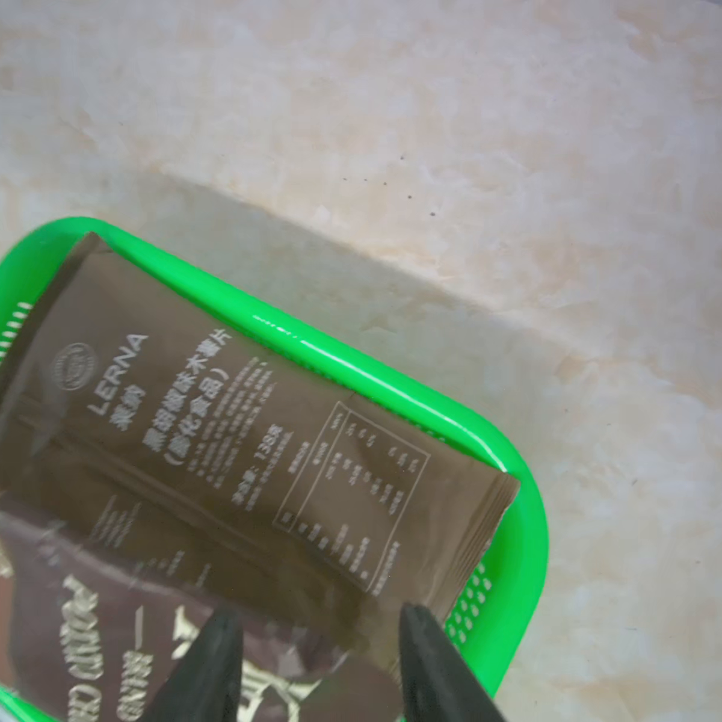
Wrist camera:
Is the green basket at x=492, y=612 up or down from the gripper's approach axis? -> Move down.
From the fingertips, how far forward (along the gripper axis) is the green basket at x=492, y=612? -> Roughly 7.3 centimetres ahead of the tips.
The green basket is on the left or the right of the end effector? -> Going by the photo, right.
